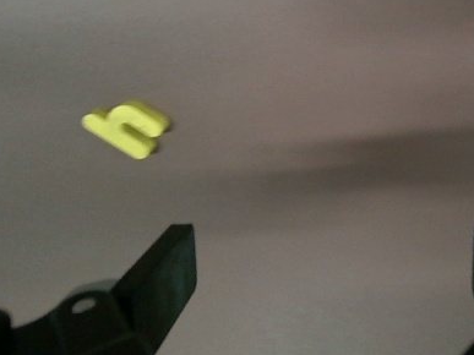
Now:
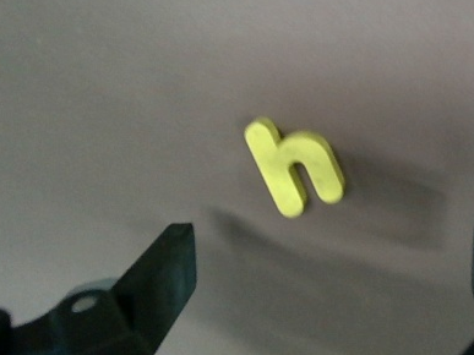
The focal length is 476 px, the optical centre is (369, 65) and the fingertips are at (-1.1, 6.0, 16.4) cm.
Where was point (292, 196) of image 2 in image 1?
[136, 146]
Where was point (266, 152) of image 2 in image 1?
[103, 128]
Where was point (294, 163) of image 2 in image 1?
[122, 125]
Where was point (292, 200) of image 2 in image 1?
[137, 148]
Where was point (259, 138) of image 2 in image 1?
[93, 122]
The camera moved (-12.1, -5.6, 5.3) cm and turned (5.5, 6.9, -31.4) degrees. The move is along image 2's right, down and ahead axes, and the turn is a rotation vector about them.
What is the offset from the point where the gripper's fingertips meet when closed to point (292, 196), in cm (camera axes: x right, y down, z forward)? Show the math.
In image 1: (136, 146)
Lens distortion: small
With the camera's turn undone = (136, 146) rotated by (-5.5, -6.9, 31.4) degrees = (39, 37)
Parallax in x = 39 − 292 = -253 px
Pixels from centre = 39 − 369 = -330 px
Depth = (focal length × move right − pixels from centre × move ahead) / parallax = (476 × (-12.1) − (-330) × 5.3) / (-253) = (-5759.6 − (-1749)) / (-253) = -4010.6 / (-253) = 15.9 cm
Right of the camera = (x − centre x) × depth / focal length = (292 − 369) × 15.9 / 476 = -2.6 cm
Down from the camera = (y − centre y) × depth / focal length = (196 − 65) × 15.9 / 476 = 4.4 cm
Offset = (right, down, depth) − fingertips = (-2.6, 4.4, 15.9) − (-1.1, 6.0, 16.4) = (-1.5, -1.6, -0.5) cm
Between the fingers? maybe
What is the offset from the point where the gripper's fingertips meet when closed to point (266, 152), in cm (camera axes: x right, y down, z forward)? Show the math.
In image 1: (103, 128)
Lens distortion: small
With the camera's turn undone = (103, 128) rotated by (-5.5, -6.9, 31.4) degrees = (18, 2)
Parallax in x = 18 − 266 = -248 px
Pixels from centre = 18 − 369 = -351 px
Depth = (focal length × move right − pixels from centre × move ahead) / parallax = (476 × (-12.1) − (-351) × 5.3) / (-248) = (-5759.6 − (-1860.3)) / (-248) = -3899.3 / (-248) = 15.7 cm
Right of the camera = (x − centre x) × depth / focal length = (266 − 369) × 15.7 / 476 = -3.4 cm
Down from the camera = (y − centre y) × depth / focal length = (152 − 65) × 15.7 / 476 = 2.9 cm
Offset = (right, down, depth) − fingertips = (-3.4, 2.9, 15.7) − (-1.1, 6.0, 16.4) = (-2.3, -3.1, -0.7) cm
Between the fingers? no
